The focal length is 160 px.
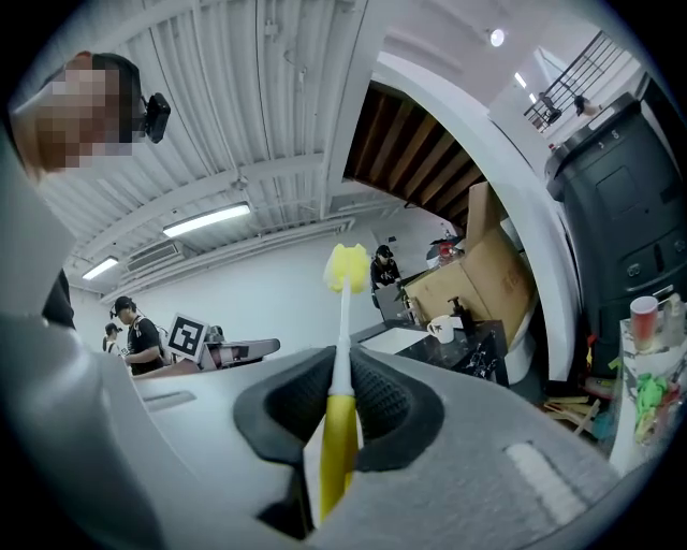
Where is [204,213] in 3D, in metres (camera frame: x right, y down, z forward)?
(-1.612, -0.648, 1.492)

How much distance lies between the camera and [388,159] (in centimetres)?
171.7

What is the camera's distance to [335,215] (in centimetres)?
273.0

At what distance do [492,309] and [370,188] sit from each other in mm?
2375

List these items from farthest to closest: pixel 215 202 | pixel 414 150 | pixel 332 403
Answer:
1. pixel 215 202
2. pixel 414 150
3. pixel 332 403

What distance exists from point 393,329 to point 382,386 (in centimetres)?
112.2

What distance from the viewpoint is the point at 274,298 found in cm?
273.4

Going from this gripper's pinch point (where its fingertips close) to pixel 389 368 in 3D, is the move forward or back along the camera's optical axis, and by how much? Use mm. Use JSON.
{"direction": "back", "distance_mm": 33}

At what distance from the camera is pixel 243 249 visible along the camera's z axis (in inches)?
100.19

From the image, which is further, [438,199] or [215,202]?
[438,199]

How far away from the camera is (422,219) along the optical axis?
373.9 centimetres

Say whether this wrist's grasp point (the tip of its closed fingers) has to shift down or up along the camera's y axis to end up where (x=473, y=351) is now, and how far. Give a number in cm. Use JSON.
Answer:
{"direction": "down", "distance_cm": 20.5}

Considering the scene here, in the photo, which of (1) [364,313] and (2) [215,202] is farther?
(1) [364,313]

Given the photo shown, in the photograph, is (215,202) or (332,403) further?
(215,202)

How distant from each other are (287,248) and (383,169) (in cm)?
218.1

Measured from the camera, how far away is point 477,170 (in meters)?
1.450

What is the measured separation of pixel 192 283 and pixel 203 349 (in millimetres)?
3560

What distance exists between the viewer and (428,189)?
6.536 ft

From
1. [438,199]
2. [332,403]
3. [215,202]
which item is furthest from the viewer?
[438,199]

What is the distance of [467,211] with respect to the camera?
2.067m

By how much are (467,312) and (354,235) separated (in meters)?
2.954

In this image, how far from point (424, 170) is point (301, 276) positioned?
255.9 cm

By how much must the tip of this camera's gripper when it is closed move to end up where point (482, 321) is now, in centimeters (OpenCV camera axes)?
(58.4, 16.6, 42.7)

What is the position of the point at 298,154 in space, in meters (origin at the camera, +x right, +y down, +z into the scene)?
(-0.526, -1.364, 1.658)

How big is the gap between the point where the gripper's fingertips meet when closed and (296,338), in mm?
2864

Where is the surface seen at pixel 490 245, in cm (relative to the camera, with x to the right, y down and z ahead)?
(68.1, -10.9, 59.9)

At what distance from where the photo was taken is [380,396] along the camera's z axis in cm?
6.8
